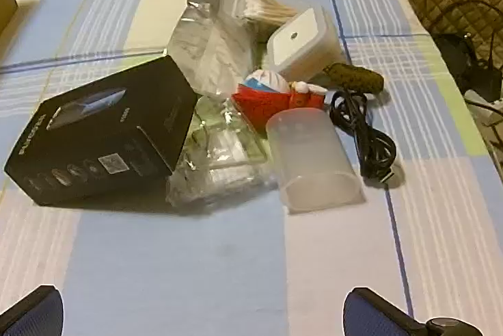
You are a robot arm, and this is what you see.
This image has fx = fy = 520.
Q: Figure out the length of the white container at [311, 165].
A) 11.5 centimeters B) 7.6 centimeters
A: B
Q: What would you say the width of the white container at [311, 165] is?
A) 22.4 centimeters B) 10.8 centimeters C) 2.5 centimeters D) 5.2 centimeters
A: D
